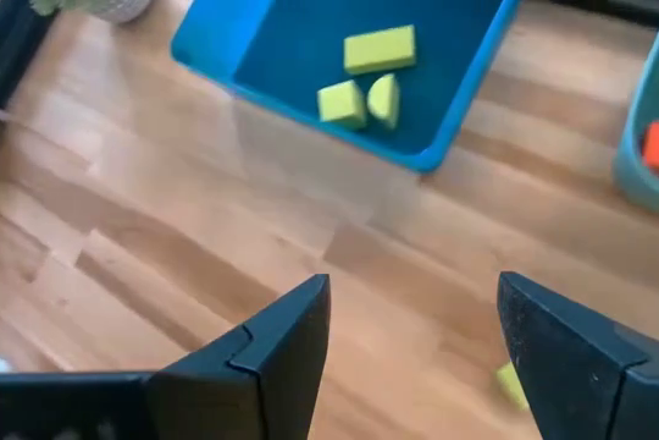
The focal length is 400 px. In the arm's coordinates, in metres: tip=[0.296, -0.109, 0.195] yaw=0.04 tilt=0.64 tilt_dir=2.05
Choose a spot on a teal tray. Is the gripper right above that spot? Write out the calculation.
Teal tray: at (643, 177)
Where the gripper would land: (478, 300)
Offset right in the picture ≈ 0.096 m
Offset up in the picture ≈ 0.062 m
Picture right, in the arm's axes = (cos(yaw), sin(yaw)) = (cos(0.04), sin(0.04)) = (0.999, 0.040)
Picture up, in the arm's axes = (-sin(yaw), cos(yaw)) = (-0.040, 0.999)
Move = offset right * picture right + offset up * picture up = 0.096 * (0.999, 0.040) + 0.062 * (-0.040, 0.999) = (0.093, 0.066) m
New position = tip + move = (0.296, -0.109) + (0.093, 0.066) = (0.389, -0.043) m
Distance to move = sqrt(0.093^2 + 0.066^2) = 0.114 m
Lined up (within 0.02 m)? 0.114 >= 0.02, so no
